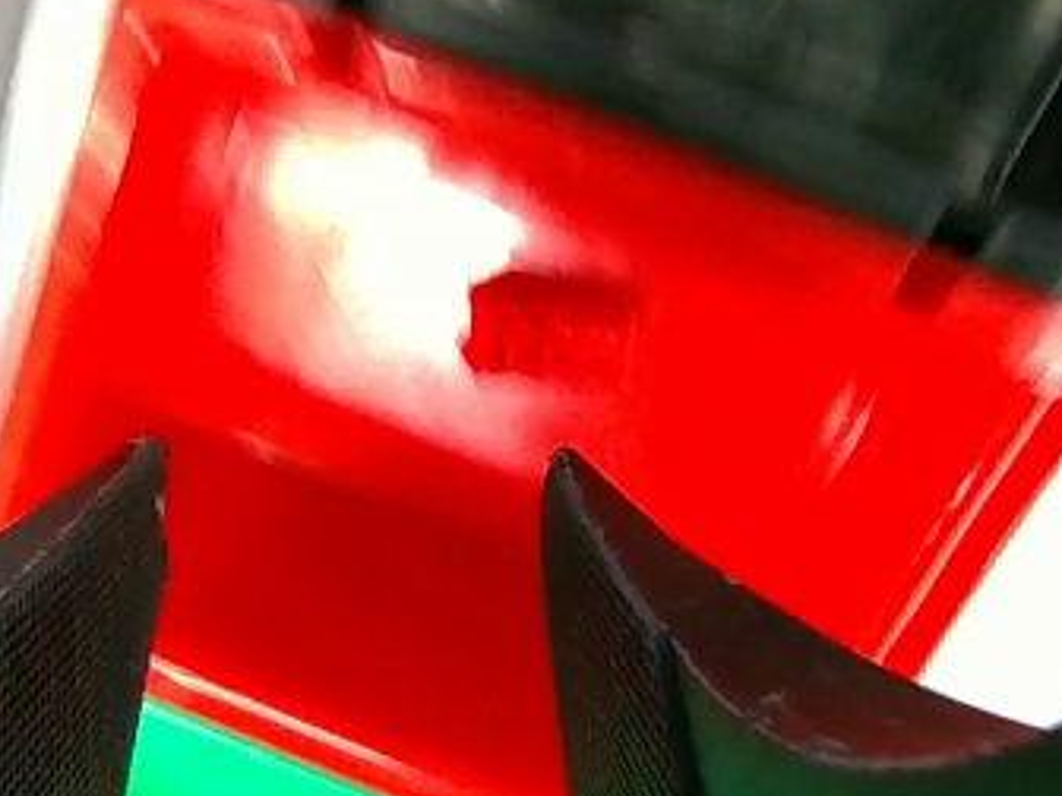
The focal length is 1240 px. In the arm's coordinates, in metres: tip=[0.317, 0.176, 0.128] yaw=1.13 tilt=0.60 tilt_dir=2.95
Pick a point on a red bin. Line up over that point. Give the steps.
Red bin: pixel (308, 601)
Going straight down, the gripper lands at: (470, 242)
Gap right in the picture ≈ -0.024 m
Gap up in the picture ≈ -0.061 m
Picture right, in the arm's axes = (cos(yaw), sin(yaw)) = (cos(1.13), sin(1.13)) = (0.427, 0.904)
Picture up, in the arm's axes = (-sin(yaw), cos(yaw)) = (-0.904, 0.427)
Move = gap right * picture right + gap up * picture up = -0.024 * (0.427, 0.904) + (-0.061) * (-0.904, 0.427) = (0.045, -0.048) m
Goal = tip + move = (0.317, 0.176) + (0.045, -0.048) = (0.362, 0.128) m
Distance to move = sqrt(0.045^2 + (-0.048)^2) = 0.066 m
Lined up before the move (within 0.02 m)? 0.066 >= 0.02, so no
